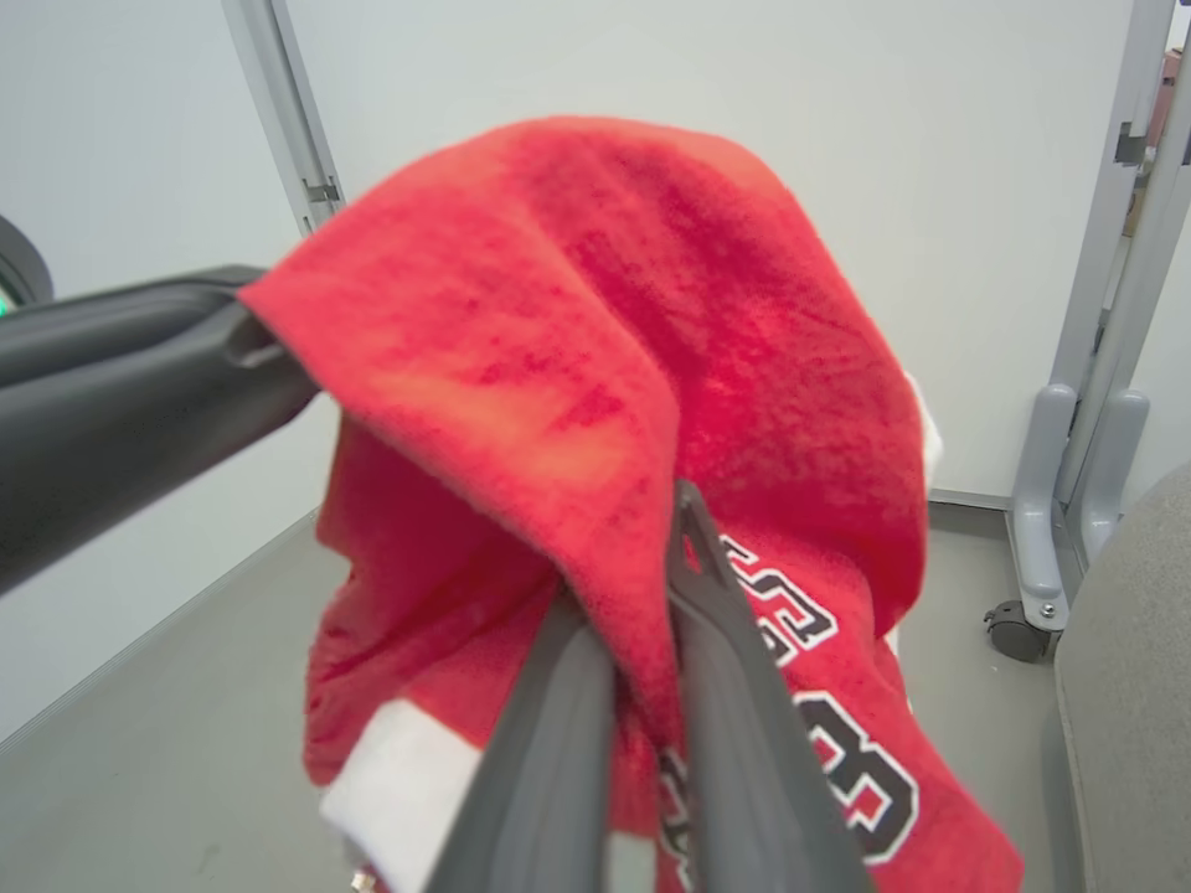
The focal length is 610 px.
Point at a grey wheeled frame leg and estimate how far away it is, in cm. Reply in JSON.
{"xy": [1039, 612], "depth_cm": 61.4}
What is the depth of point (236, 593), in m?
0.885
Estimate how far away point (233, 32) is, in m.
0.694
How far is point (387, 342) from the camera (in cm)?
8.0
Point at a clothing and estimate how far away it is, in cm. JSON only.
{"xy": [570, 314], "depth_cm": 8.9}
